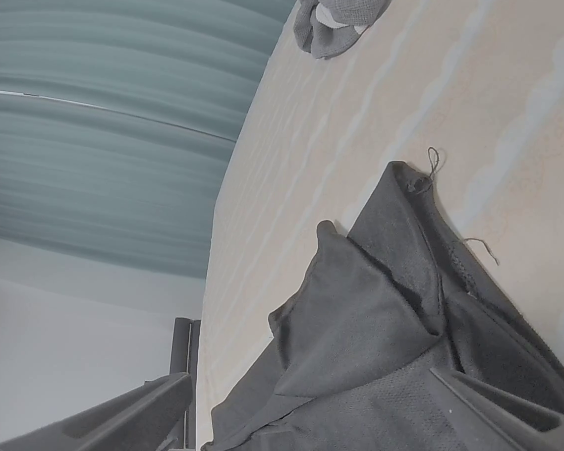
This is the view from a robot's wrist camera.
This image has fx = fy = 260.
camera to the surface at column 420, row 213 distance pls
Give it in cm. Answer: 13.8
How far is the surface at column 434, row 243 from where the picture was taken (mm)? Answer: 125
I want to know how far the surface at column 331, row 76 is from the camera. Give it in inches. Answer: 12.6
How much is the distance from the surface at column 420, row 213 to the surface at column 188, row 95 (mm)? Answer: 1644
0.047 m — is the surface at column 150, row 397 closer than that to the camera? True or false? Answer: False
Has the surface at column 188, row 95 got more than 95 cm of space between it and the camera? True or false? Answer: True
